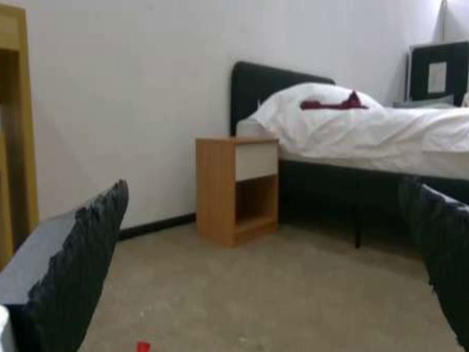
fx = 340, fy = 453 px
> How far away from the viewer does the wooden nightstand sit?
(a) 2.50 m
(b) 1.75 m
(b)
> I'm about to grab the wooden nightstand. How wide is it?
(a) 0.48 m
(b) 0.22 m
(a)
